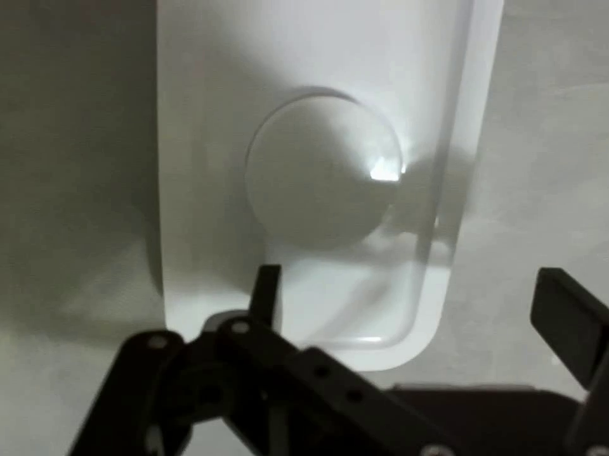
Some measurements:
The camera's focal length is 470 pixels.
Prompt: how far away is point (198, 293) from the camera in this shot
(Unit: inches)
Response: About 7.9in from the camera.

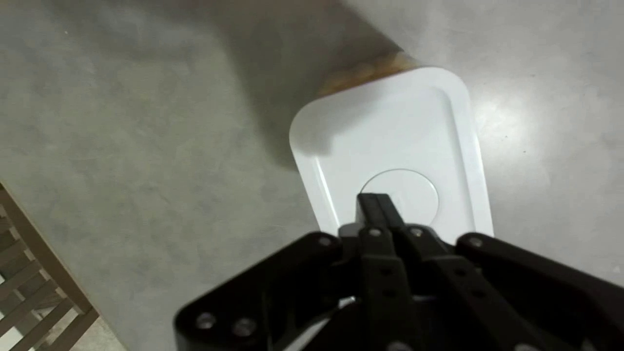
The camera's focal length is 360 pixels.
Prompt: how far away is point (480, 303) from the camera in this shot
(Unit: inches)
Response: About 3.3in from the camera.

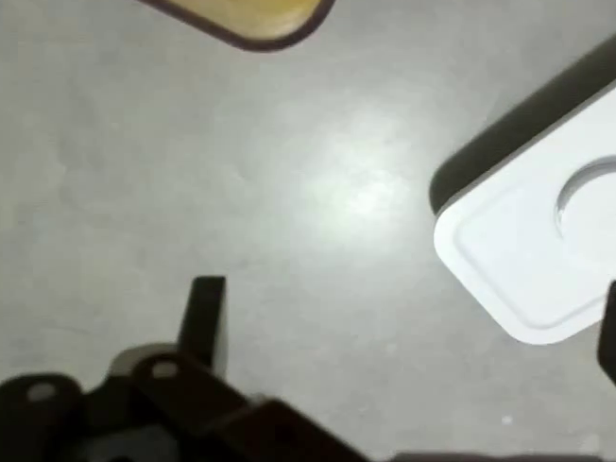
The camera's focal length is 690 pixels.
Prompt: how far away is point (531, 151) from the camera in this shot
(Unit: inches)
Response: About 13.6in from the camera.

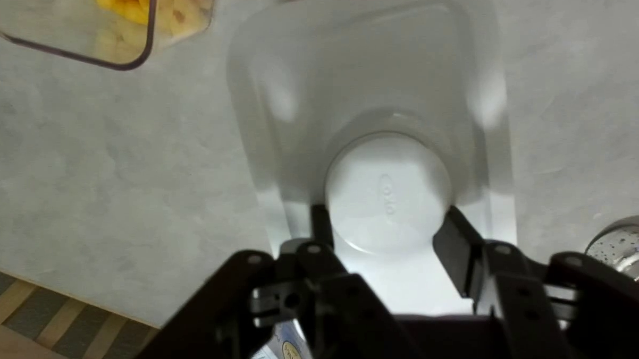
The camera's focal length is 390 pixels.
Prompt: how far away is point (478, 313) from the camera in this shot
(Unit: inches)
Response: About 4.9in from the camera.

